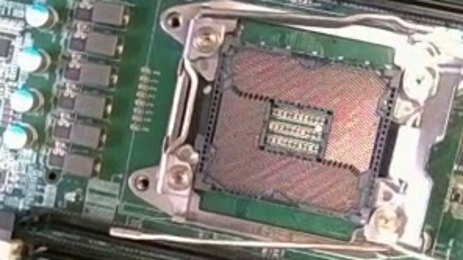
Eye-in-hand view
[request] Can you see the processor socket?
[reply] yep
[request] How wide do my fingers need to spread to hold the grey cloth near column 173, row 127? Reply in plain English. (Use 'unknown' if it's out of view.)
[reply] unknown
